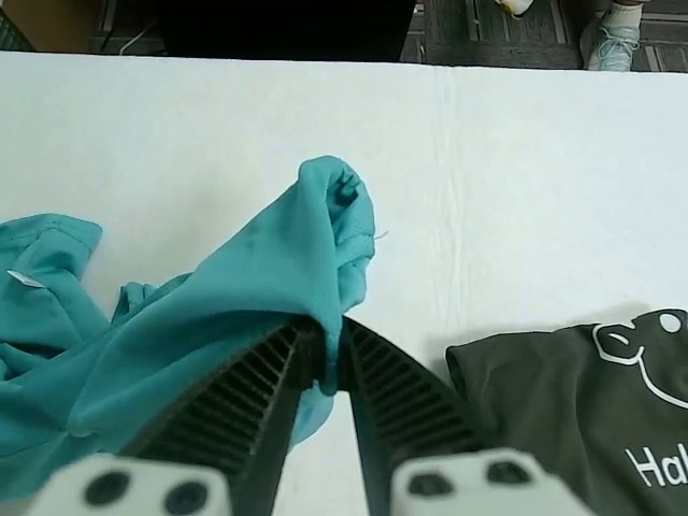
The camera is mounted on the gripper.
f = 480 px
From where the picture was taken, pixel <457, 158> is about 0.334 m away.
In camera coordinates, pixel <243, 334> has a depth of 0.149 m.
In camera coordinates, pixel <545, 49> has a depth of 1.251 m.
